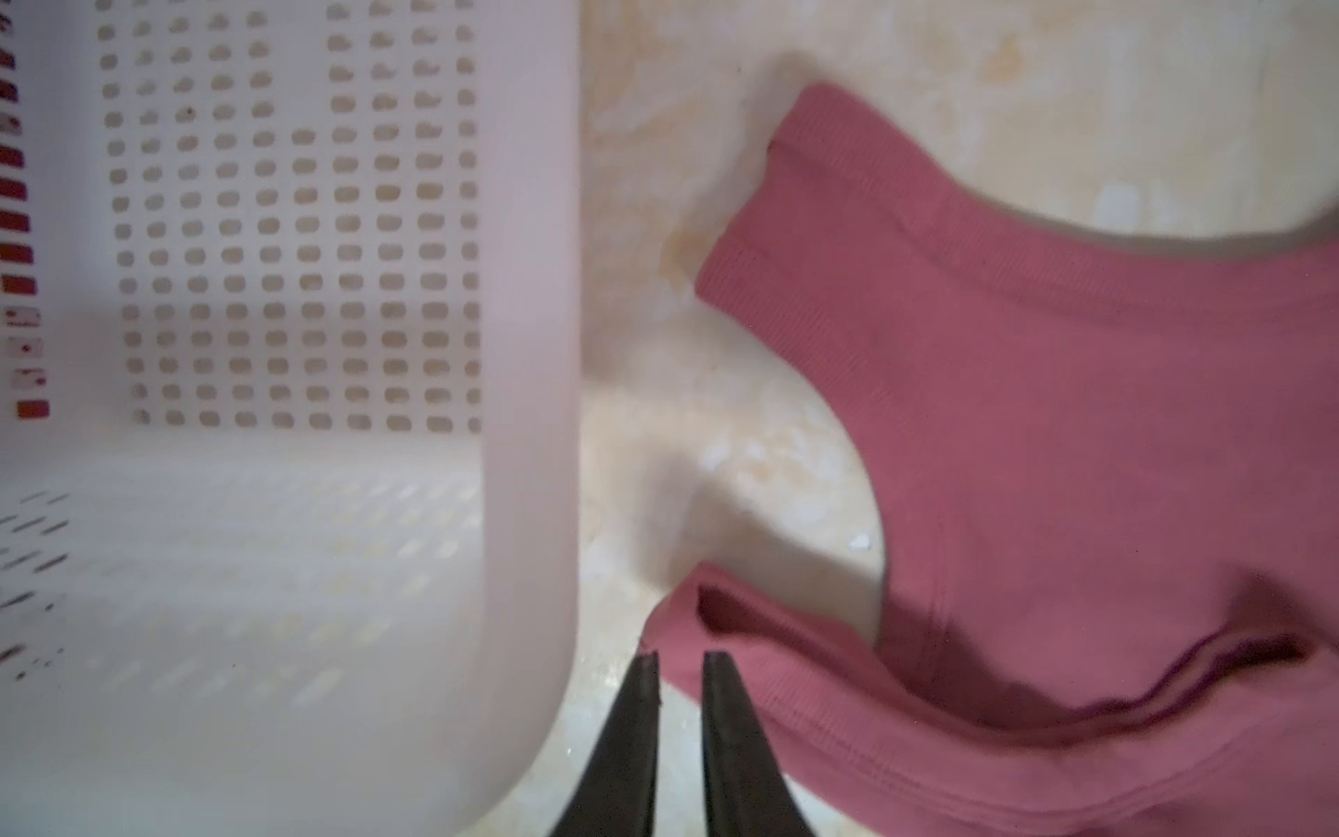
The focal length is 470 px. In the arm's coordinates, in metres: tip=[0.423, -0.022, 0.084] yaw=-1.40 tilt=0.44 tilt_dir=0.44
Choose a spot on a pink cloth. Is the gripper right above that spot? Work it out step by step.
Pink cloth: at (1085, 405)
Spot straight below the gripper: (697, 563)
Offset right in the picture ≈ 0.122 m
Offset up in the picture ≈ 0.051 m
Picture right, in the arm's axes = (cos(yaw), sin(yaw)) = (cos(-1.40), sin(-1.40)) = (0.170, -0.985)
Picture up, in the arm's axes = (-sin(yaw), cos(yaw)) = (0.985, 0.170)
Move = offset right × picture right + offset up × picture up = 0.122 × (0.170, -0.985) + 0.051 × (0.985, 0.170) = (0.071, -0.112) m
New position = tip + move = (0.423, -0.022) + (0.071, -0.112) = (0.494, -0.134) m
Distance to move = √(0.071² + (-0.112)²) = 0.133 m
Lined up (within 0.02 m)? 0.133 ≥ 0.02, so no
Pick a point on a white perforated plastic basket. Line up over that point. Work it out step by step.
White perforated plastic basket: at (290, 298)
Spot straight below the gripper: (697, 563)
Offset right in the picture ≈ -0.152 m
Offset up in the picture ≈ 0.088 m
Picture right, in the arm's axes = (cos(yaw), sin(yaw)) = (cos(-1.40), sin(-1.40)) = (0.170, -0.985)
Picture up, in the arm's axes = (-sin(yaw), cos(yaw)) = (0.985, 0.170)
Move = offset right × picture right + offset up × picture up = -0.152 × (0.170, -0.985) + 0.088 × (0.985, 0.170) = (0.061, 0.165) m
New position = tip + move = (0.423, -0.022) + (0.061, 0.165) = (0.484, 0.143) m
Distance to move = √(0.061² + 0.165²) = 0.176 m
Lined up to begin with (within 0.02 m)? 0.176 ≥ 0.02, so no
